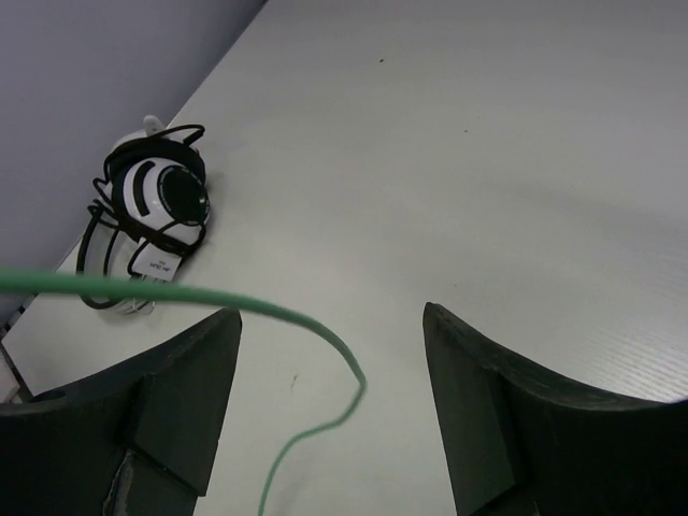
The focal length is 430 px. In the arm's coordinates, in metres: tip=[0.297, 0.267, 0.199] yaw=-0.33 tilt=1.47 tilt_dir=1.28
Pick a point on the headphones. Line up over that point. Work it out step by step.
Headphones: pixel (154, 201)
Where the gripper would land: (446, 420)
Gap right in the picture ≈ -0.231 m
Gap up in the picture ≈ 0.206 m
Picture right, in the arm's axes = (cos(yaw), sin(yaw)) = (cos(-0.33), sin(-0.33)) = (0.946, -0.324)
Picture up, in the arm's axes = (-sin(yaw), cos(yaw)) = (0.324, 0.946)
Move = gap right · picture right + gap up · picture up = -0.231 · (0.946, -0.324) + 0.206 · (0.324, 0.946) = (-0.152, 0.270) m
Goal = tip + move = (0.297, 0.267) + (-0.152, 0.270) = (0.145, 0.537) m
Length of the move = √((-0.152)² + 0.270²) = 0.310 m
Lined up before the move (within 0.02 m)? 0.310 ≥ 0.02, so no
